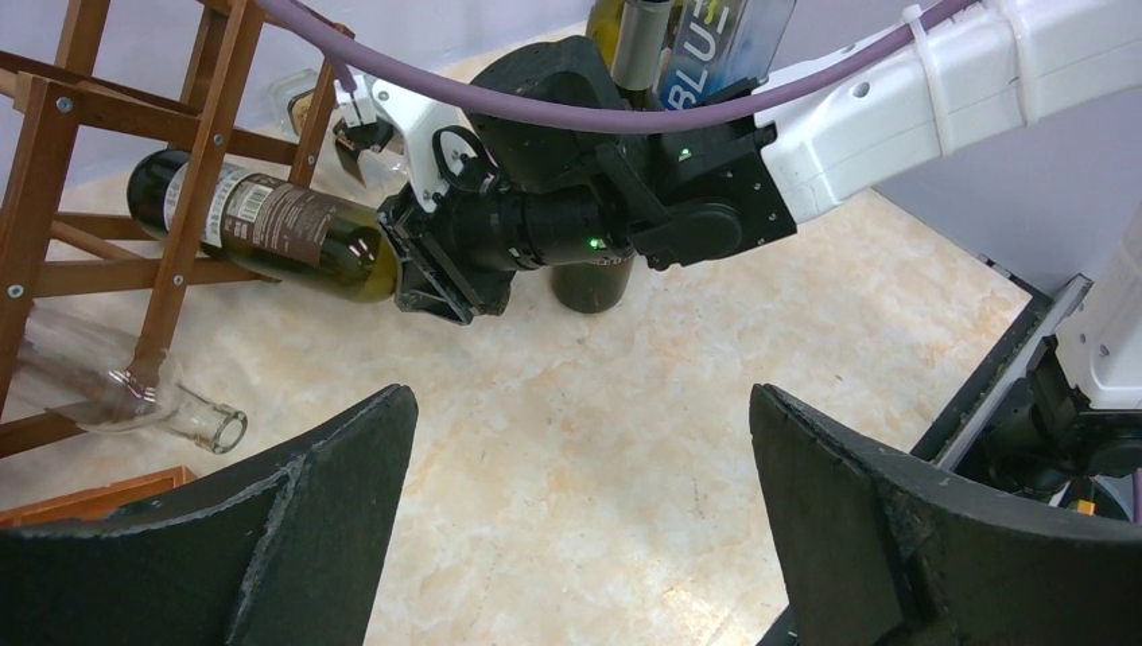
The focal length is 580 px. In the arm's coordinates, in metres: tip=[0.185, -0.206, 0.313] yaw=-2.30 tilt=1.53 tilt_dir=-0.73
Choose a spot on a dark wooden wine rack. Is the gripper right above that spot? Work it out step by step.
Dark wooden wine rack: at (47, 176)
Going straight down, the gripper lands at: (531, 630)
Gap right in the image ~ -0.276 m
Gap up in the image ~ 0.173 m
Image right, in the arm's axes = (cos(yaw), sin(yaw)) = (cos(-2.30), sin(-2.30)) = (-0.666, -0.746)
Image up, in the arm's axes = (-sin(yaw), cos(yaw)) = (0.746, -0.666)
Move = gap right * image right + gap up * image up = -0.276 * (-0.666, -0.746) + 0.173 * (0.746, -0.666) = (0.313, 0.091) m
Target = tip + move = (0.185, -0.206) + (0.313, 0.091) = (0.498, -0.115) m
Distance to move = sqrt(0.313**2 + 0.091**2) = 0.326 m
Lined up (within 0.02 m)? 0.326 >= 0.02, so no
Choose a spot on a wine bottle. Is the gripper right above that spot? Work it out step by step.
Wine bottle: at (275, 226)
Going straight down, the gripper lands at: (531, 630)
Gap right in the image ~ -0.201 m
Gap up in the image ~ 0.231 m
Image right, in the arm's axes = (cos(yaw), sin(yaw)) = (cos(-2.30), sin(-2.30)) = (-0.666, -0.746)
Image up, in the arm's axes = (-sin(yaw), cos(yaw)) = (0.746, -0.666)
Move = gap right * image right + gap up * image up = -0.201 * (-0.666, -0.746) + 0.231 * (0.746, -0.666) = (0.306, -0.004) m
Target = tip + move = (0.185, -0.206) + (0.306, -0.004) = (0.491, -0.210) m
Distance to move = sqrt(0.306**2 + (-0.004)**2) = 0.306 m
Lined up (within 0.02 m)? 0.306 >= 0.02, so no
